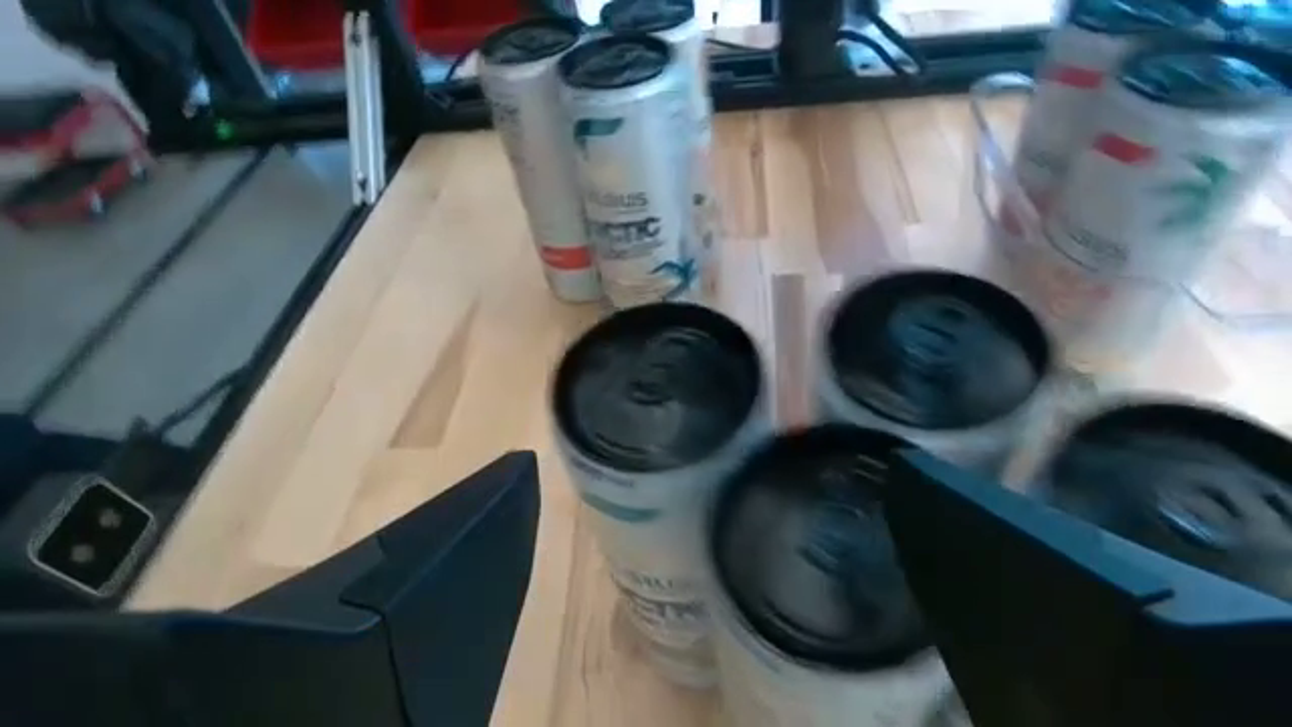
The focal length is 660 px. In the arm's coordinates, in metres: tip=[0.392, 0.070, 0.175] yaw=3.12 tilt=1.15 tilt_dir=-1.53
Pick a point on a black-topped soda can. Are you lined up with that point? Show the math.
Black-topped soda can: pixel (828, 657)
Going straight down, the gripper lands at: (731, 561)
Offset right in the picture ≈ 0.016 m
Offset up in the picture ≈ -0.020 m
Picture right, in the arm's axes = (cos(yaw), sin(yaw)) = (cos(3.12), sin(3.12)) = (-1.000, 0.022)
Picture up, in the arm's axes = (-sin(yaw), cos(yaw)) = (-0.022, -1.000)
Move = offset right × picture right + offset up × picture up = 0.016 × (-1.000, 0.022) + (-0.020) × (-0.022, -1.000) = (-0.016, 0.020) m
Goal = tip + move = (0.392, 0.070) + (-0.016, 0.020) = (0.376, 0.090) m
Distance to move = √((-0.016)² + 0.020²) = 0.026 m
Lined up (within 0.02 m)? 0.026 ≥ 0.02, so no
